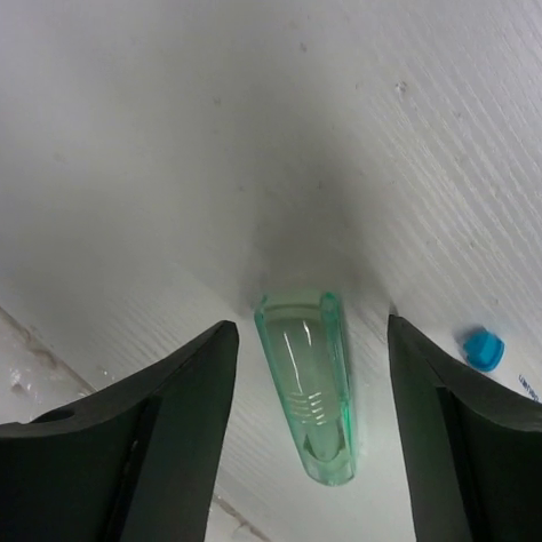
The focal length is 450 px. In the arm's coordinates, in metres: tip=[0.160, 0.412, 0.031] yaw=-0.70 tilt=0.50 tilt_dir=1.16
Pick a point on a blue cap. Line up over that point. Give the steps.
Blue cap: at (484, 347)
Spot straight below the gripper: (312, 329)
Error right in the picture ~ 0.055 m
Error up in the picture ~ -0.002 m
Picture right, in the arm's axes = (cos(yaw), sin(yaw)) = (cos(-0.70), sin(-0.70)) = (0.765, -0.644)
Picture up, in the arm's axes = (-sin(yaw), cos(yaw)) = (0.644, 0.765)
Move = error right * picture right + error up * picture up = 0.055 * (0.765, -0.644) + (-0.002) * (0.644, 0.765) = (0.041, -0.037) m
Goal = tip + move = (0.160, 0.412) + (0.041, -0.037) = (0.201, 0.375) m
Distance to move = sqrt(0.041**2 + (-0.037)**2) = 0.055 m
Lined up before moving (within 0.02 m)? 0.055 >= 0.02, so no
